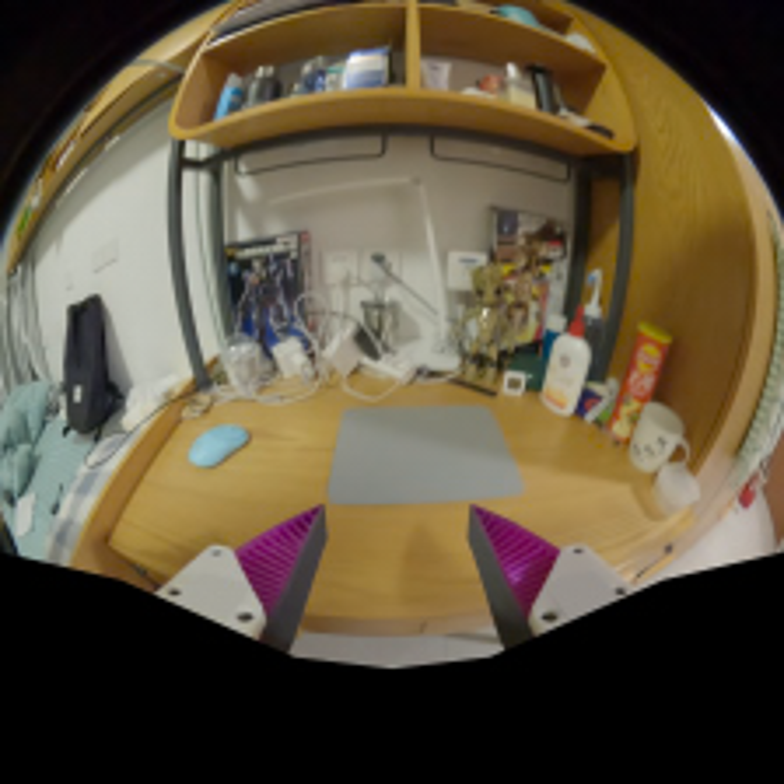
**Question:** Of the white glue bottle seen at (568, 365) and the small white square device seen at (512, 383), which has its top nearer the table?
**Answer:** small white square device

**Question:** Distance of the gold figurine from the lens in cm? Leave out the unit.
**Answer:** 61.7

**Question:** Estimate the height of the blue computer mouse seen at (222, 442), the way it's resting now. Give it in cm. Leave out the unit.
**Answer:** 2.9

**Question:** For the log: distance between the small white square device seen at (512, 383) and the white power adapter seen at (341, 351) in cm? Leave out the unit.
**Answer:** 35.1

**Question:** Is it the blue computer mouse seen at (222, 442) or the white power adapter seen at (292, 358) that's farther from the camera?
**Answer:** white power adapter

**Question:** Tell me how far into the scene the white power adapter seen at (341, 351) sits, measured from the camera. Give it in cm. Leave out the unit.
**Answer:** 61.3

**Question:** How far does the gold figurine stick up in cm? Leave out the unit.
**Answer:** 21.2

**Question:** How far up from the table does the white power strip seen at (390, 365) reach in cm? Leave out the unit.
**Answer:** 4.2

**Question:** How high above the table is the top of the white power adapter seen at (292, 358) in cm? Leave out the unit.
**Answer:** 6.4

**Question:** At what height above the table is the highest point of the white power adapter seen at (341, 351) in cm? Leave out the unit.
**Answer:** 9.8

